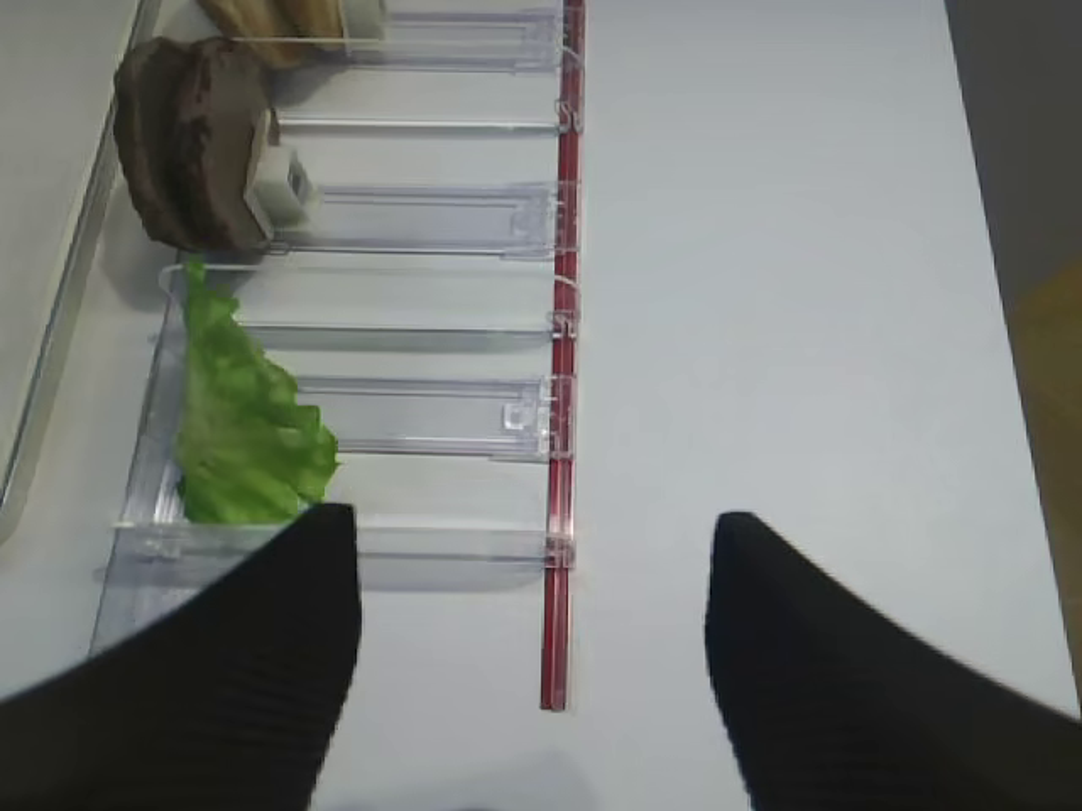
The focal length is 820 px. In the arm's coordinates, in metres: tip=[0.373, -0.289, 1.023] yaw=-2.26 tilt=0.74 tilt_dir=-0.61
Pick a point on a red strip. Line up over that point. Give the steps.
Red strip: pixel (562, 468)
Spot straight below the gripper: (577, 635)
Error right in the picture ≈ -0.007 m
Error up in the picture ≈ 0.070 m
Picture right, in the arm's axes = (cos(yaw), sin(yaw)) = (cos(-2.26), sin(-2.26)) = (-0.636, -0.772)
Picture up, in the arm's axes = (-sin(yaw), cos(yaw)) = (0.772, -0.636)
Move = error right × picture right + error up × picture up = -0.007 × (-0.636, -0.772) + 0.070 × (0.772, -0.636) = (0.058, -0.039) m
Target = tip + move = (0.373, -0.289) + (0.058, -0.039) = (0.431, -0.328) m
Distance to move = √(0.058² + (-0.039)²) = 0.070 m
Lined up already (within 0.02 m)? 0.070 ≥ 0.02, so no
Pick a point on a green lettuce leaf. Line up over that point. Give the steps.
Green lettuce leaf: pixel (257, 455)
Spot straight below the gripper: (577, 635)
Error right in the picture ≈ -0.120 m
Error up in the picture ≈ 0.062 m
Picture right, in the arm's axes = (cos(yaw), sin(yaw)) = (cos(-2.26), sin(-2.26)) = (-0.636, -0.772)
Picture up, in the arm's axes = (-sin(yaw), cos(yaw)) = (0.772, -0.636)
Move = error right × picture right + error up × picture up = -0.120 × (-0.636, -0.772) + 0.062 × (0.772, -0.636) = (0.124, 0.053) m
Target = tip + move = (0.373, -0.289) + (0.124, 0.053) = (0.497, -0.236) m
Distance to move = √(0.124² + 0.053²) = 0.135 m
Lined up already (within 0.02 m)? 0.135 ≥ 0.02, so no
